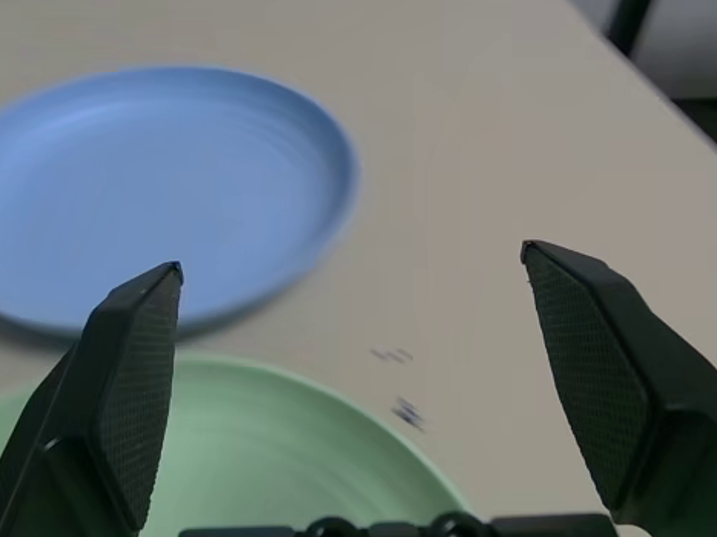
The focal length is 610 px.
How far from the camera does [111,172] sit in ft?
0.96

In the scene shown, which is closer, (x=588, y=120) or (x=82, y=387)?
(x=82, y=387)

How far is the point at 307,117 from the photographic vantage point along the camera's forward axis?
1.046ft

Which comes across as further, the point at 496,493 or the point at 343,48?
the point at 343,48

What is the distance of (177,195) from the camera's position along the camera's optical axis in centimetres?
28.6

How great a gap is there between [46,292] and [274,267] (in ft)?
0.31

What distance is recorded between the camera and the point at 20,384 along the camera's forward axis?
0.704 ft

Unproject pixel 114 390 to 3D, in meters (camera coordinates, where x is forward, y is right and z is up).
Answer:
(0.085, -0.035, -0.018)

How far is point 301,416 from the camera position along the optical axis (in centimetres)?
21.8

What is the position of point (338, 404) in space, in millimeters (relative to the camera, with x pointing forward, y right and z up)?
(213, -7, -47)

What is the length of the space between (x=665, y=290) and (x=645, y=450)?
8.88 inches

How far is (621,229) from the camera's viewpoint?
1.028 feet

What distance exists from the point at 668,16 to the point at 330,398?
130.4 centimetres

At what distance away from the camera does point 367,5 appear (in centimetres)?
49.0

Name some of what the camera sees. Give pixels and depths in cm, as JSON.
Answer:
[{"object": "blue plate", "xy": [132, 191], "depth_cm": 28.6}]

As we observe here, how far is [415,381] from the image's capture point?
0.23 m

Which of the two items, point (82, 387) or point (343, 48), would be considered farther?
point (343, 48)

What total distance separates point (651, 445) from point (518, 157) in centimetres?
28.5
